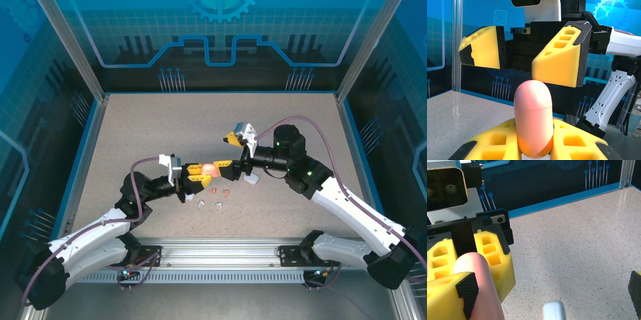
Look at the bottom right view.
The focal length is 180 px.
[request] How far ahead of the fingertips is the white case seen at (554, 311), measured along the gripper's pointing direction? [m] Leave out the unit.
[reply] 0.182
